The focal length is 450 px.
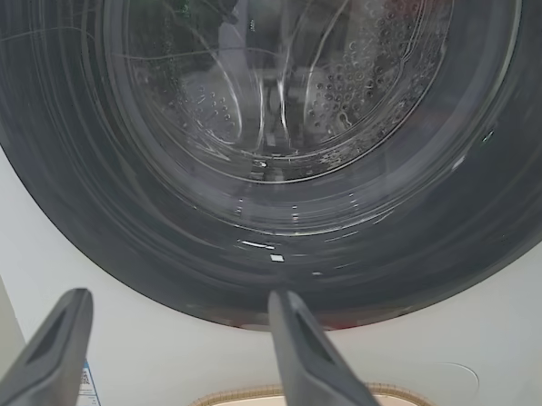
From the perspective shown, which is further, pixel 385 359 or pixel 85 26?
pixel 385 359

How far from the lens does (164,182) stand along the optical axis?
368 millimetres

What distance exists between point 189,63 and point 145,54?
0.117ft

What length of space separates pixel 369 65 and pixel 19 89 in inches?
10.32

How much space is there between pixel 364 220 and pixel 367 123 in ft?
0.269

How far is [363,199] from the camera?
402 millimetres

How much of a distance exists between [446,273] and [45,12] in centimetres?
35.9

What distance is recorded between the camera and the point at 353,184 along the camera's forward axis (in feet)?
1.342

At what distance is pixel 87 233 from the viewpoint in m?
0.340

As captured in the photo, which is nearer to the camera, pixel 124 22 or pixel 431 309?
pixel 124 22

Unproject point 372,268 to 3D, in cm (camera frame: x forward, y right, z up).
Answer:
(38.3, 8.2, -5.5)

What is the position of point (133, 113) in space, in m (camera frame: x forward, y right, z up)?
(0.343, -0.108, 0.072)

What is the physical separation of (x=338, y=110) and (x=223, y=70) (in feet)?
0.333

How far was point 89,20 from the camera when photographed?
300 mm

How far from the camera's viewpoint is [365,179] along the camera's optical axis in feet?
1.337

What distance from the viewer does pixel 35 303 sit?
41.3cm

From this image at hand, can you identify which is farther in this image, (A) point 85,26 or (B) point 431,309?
(B) point 431,309

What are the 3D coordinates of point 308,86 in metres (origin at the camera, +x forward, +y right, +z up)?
(0.377, 0.030, 0.094)

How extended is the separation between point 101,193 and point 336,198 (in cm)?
20.2

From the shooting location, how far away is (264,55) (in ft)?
1.183

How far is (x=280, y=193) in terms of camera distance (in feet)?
1.371
